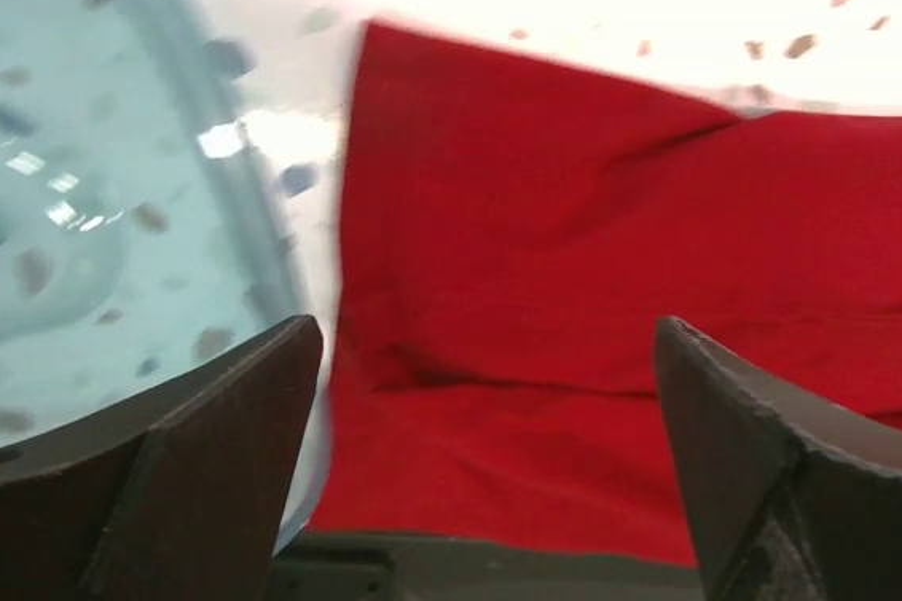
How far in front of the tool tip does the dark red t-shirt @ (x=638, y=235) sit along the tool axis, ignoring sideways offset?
Around 8.9 cm forward.
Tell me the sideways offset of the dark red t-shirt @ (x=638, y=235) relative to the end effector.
5.9 cm right, approximately.
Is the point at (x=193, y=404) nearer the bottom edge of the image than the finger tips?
Yes.
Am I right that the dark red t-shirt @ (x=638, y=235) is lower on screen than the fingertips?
No.
